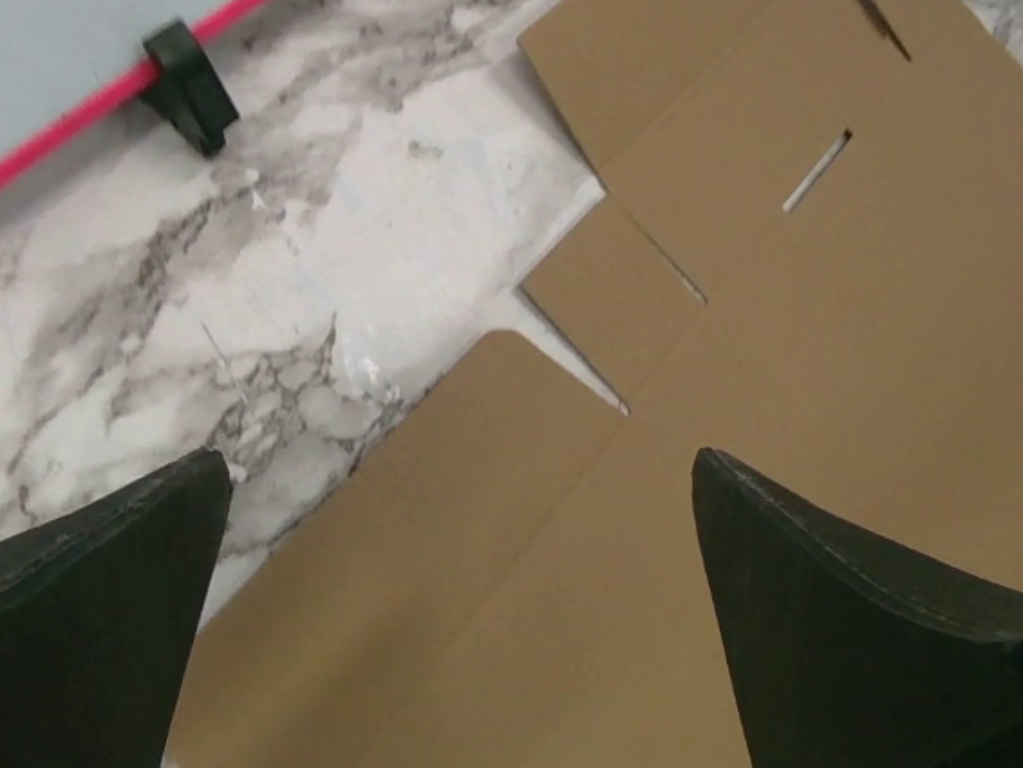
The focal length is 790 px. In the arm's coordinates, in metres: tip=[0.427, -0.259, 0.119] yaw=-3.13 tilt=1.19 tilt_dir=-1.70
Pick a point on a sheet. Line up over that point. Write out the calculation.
Sheet: pixel (843, 378)
Spot straight below the gripper: (355, 519)
Offset right in the image ≈ 0.198 m
Offset up in the image ≈ 0.064 m
Image right, in the arm's axes = (cos(yaw), sin(yaw)) = (cos(-3.13), sin(-3.13)) = (-1.000, -0.012)
Image up, in the arm's axes = (-sin(yaw), cos(yaw)) = (0.012, -1.000)
Move = offset right · image right + offset up · image up = 0.198 · (-1.000, -0.012) + 0.064 · (0.012, -1.000) = (-0.197, -0.066) m
New position = tip + move = (0.427, -0.259) + (-0.197, -0.066) = (0.230, -0.325) m
Length of the move = √((-0.197)² + (-0.066)²) = 0.208 m
Lined up to begin with (within 0.02 m)? 0.208 ≥ 0.02, so no
